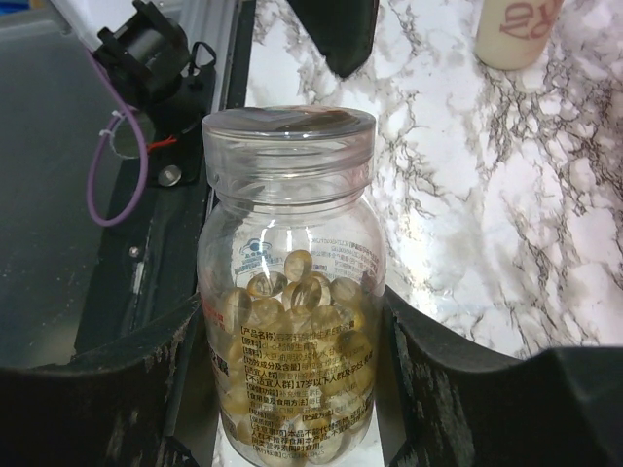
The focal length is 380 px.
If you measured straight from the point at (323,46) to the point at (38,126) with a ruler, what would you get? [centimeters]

Roughly 60.4 cm

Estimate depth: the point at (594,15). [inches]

Roughly 18.3 in

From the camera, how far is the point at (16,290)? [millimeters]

Roughly 438 mm

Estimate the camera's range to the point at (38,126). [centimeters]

Roughly 55.8 cm

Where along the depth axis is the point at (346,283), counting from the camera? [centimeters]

Roughly 8.6 cm

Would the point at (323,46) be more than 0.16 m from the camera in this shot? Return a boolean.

False

